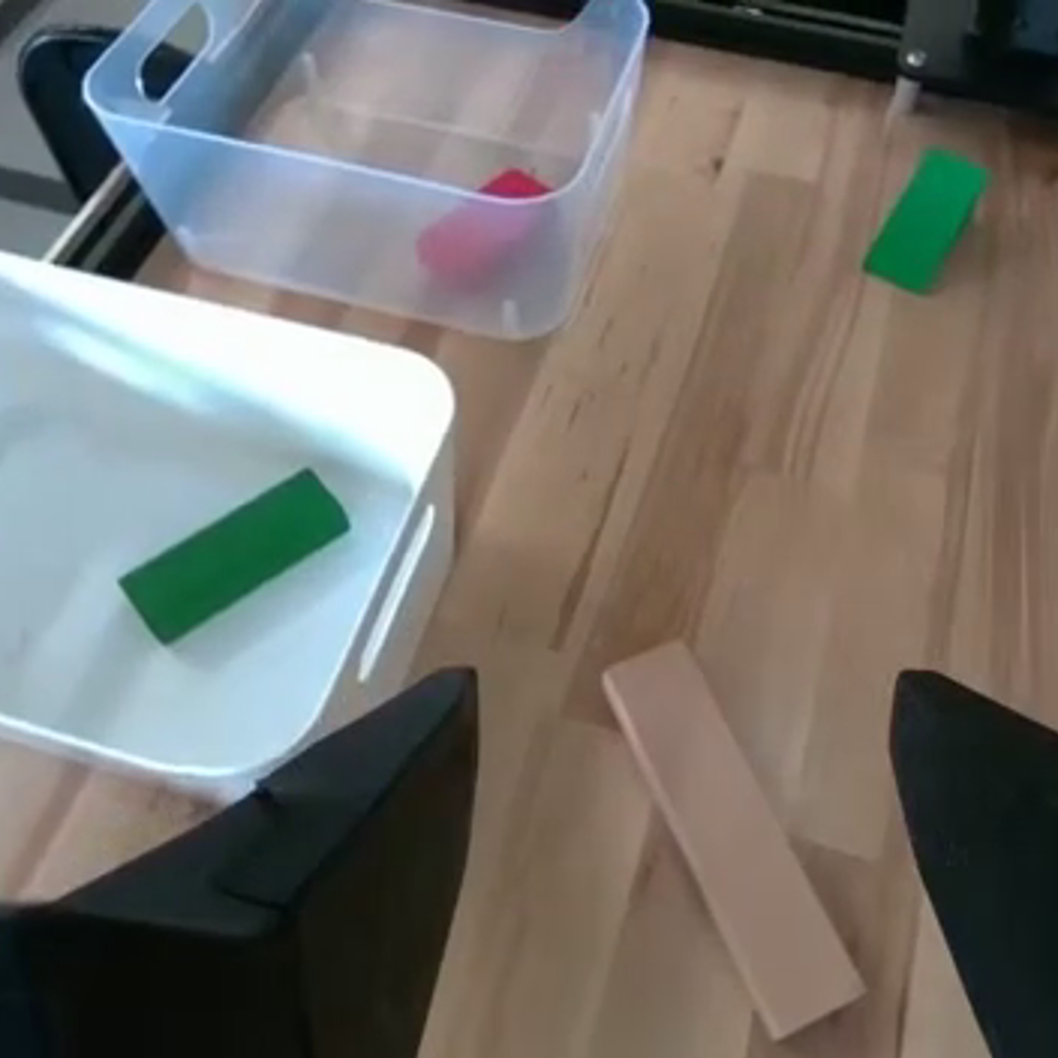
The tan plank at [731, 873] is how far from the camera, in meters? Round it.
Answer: 0.29
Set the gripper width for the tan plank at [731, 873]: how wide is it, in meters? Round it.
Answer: 0.03
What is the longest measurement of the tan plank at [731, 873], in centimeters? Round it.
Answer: 12
